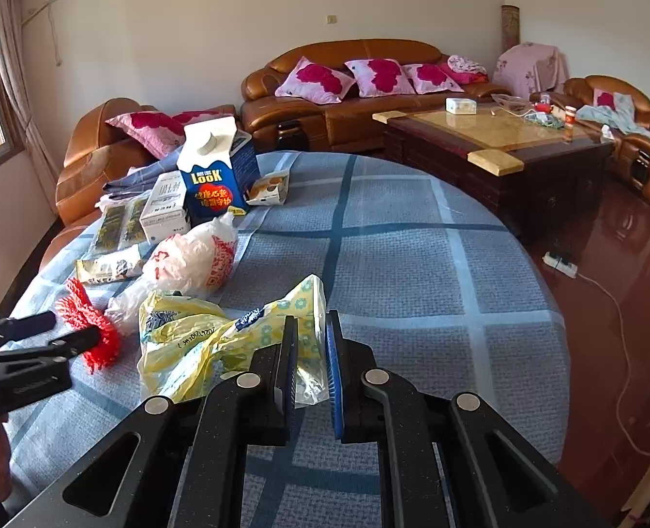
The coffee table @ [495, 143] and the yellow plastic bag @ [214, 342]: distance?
1113 mm
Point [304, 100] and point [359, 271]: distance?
1913 mm
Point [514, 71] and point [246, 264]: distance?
3715 mm
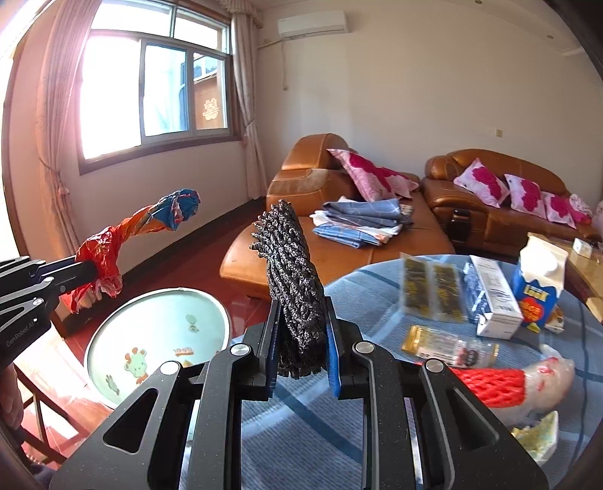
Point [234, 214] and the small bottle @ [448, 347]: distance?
2523 mm
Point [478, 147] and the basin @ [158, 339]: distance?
2988 mm
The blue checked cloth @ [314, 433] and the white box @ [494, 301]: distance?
239 mm
